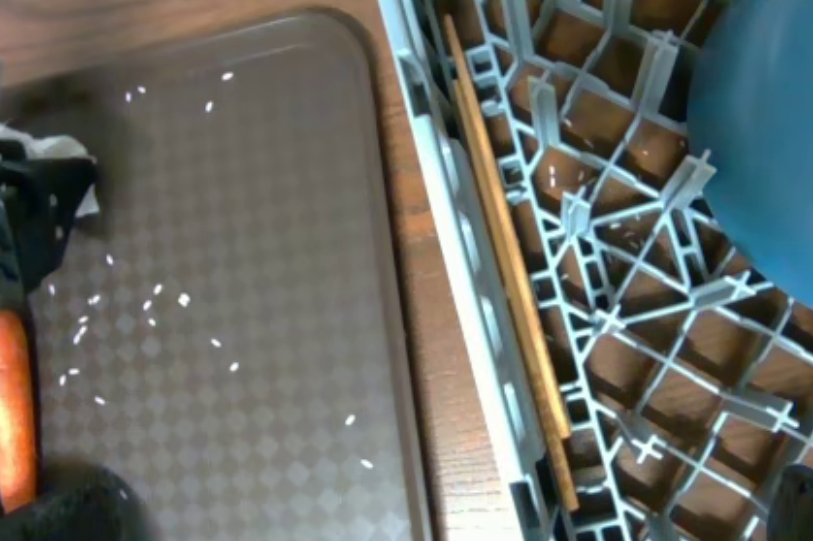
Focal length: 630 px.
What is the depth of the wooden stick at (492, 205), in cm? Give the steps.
Actual span ≈ 27.6 cm
Opposite edges: (442, 25), (577, 504)
Apparent span = √((577 - 442)² + (504 - 25)²) = 498 px
Depth = focal length · actual span / apparent span = 630 · 27.6 / 498 = 34.9 cm
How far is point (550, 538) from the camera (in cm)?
27.1
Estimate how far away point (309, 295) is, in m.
0.38
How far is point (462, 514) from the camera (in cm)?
35.1
